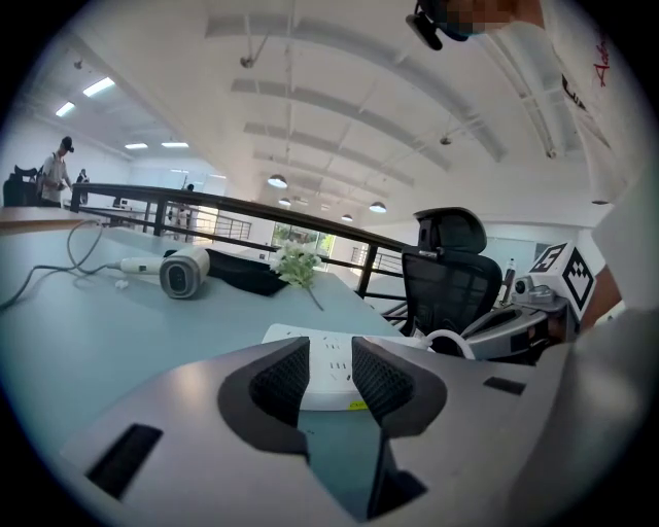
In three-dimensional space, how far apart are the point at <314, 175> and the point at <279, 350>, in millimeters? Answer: 5878
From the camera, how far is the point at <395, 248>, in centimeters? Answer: 104.8
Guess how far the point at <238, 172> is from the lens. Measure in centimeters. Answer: 398.7
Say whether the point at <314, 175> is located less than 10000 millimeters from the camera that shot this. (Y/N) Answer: Y.
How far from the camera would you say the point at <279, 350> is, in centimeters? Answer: 8.7
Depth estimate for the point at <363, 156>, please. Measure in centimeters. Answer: 393.2
